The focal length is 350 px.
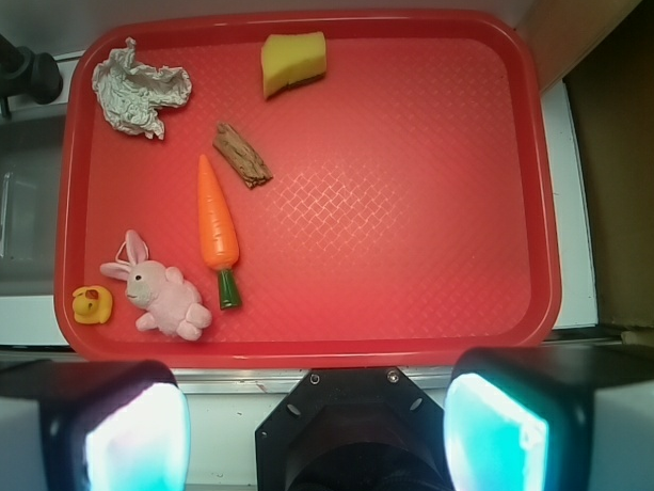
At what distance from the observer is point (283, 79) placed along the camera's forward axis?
29.6cm

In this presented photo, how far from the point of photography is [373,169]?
1.000 feet

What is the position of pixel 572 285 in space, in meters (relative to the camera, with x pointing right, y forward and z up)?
(0.217, 0.308, -0.035)

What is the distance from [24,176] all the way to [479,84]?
0.444m

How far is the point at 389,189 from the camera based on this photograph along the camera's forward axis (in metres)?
0.303

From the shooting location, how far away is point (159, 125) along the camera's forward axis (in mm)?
293

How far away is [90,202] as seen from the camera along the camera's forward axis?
0.970ft

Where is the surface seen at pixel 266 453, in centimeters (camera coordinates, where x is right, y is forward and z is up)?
(-4.6, 25.7, -15.8)

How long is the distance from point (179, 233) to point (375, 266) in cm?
16.7

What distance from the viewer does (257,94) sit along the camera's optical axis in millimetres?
310

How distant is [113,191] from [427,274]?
11.06 inches

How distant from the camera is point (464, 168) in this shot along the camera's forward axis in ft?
1.012

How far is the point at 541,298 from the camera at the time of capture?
290mm

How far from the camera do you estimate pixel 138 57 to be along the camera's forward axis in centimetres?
31.4

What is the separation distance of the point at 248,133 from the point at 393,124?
127 mm

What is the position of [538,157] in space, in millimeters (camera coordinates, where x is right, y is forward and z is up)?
(179, 300, 75)

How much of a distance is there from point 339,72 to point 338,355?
24.5cm

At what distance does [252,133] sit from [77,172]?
0.523ft
